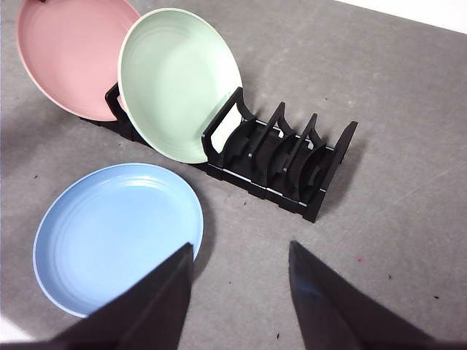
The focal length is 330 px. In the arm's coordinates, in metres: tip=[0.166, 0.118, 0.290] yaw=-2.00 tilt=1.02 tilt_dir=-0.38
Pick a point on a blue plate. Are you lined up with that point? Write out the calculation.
Blue plate: at (117, 233)
Going straight down, the gripper lands: below the picture
Gap right in the picture ≈ -0.173 m
Gap up in the picture ≈ 0.138 m
Picture right, in the arm's axes = (cos(yaw), sin(yaw)) = (cos(-2.00), sin(-2.00)) = (-0.416, -0.909)
Picture up, in the arm's axes = (-sin(yaw), cos(yaw)) = (0.909, -0.416)
Move = gap right × picture right + gap up × picture up = -0.173 × (-0.416, -0.909) + 0.138 × (0.909, -0.416) = (0.197, 0.100) m
New position = tip + move = (0.166, 0.118) + (0.197, 0.100) = (0.363, 0.218) m
Length of the move = √(0.197² + 0.100²) = 0.221 m
Lined up (within 0.02 m)? 0.221 ≥ 0.02, so no
